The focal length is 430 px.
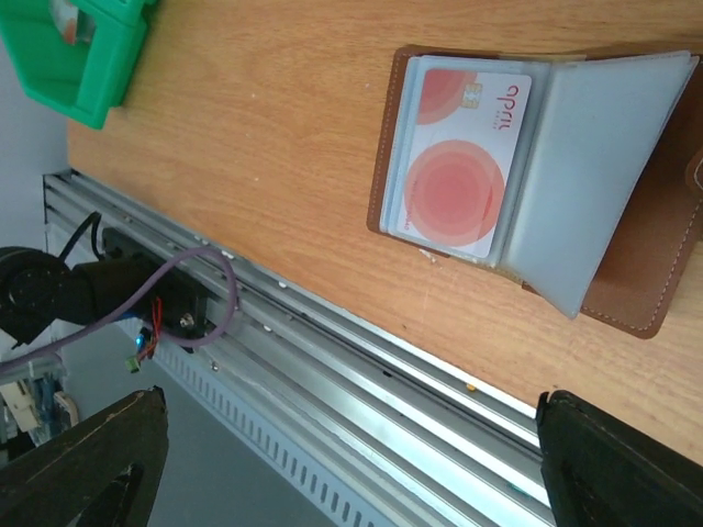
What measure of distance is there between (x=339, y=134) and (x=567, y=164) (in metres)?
0.140

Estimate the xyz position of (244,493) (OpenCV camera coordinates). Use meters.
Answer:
(-0.097, 0.217, 0.398)

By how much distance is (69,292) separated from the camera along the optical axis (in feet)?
1.188

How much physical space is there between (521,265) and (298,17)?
212 millimetres

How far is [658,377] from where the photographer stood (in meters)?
0.183

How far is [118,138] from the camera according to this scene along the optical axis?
465mm

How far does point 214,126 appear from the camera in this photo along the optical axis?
0.353 meters

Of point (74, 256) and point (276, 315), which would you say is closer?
point (276, 315)

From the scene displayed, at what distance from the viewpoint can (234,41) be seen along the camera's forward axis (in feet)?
1.056

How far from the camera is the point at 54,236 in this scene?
0.631 meters

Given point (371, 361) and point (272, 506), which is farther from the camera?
point (272, 506)

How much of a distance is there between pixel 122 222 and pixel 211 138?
0.644 feet

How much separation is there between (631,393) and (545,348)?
0.039m

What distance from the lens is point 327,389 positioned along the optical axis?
31.3cm

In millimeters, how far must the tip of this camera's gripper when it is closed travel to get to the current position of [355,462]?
234

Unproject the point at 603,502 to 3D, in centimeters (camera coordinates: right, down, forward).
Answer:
(4.5, 4.3, 7.6)

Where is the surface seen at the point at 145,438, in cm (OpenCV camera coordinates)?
(-4.1, 3.6, 8.6)

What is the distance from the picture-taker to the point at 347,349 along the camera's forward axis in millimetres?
304

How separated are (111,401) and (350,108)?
53.1cm

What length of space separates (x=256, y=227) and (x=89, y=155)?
0.319 meters

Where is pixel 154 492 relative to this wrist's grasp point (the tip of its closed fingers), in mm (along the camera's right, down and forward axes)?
(-42, 15, -5)

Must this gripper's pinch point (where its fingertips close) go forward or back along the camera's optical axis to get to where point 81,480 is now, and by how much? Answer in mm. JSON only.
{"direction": "back", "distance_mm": 28}

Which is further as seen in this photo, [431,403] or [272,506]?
[272,506]

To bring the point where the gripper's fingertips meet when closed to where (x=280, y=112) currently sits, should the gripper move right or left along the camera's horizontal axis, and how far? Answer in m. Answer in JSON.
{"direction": "left", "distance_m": 0.048}

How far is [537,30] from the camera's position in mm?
193

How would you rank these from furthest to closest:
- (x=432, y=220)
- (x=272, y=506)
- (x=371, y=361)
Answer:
(x=272, y=506), (x=371, y=361), (x=432, y=220)

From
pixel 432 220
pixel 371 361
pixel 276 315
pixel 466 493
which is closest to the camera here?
pixel 432 220
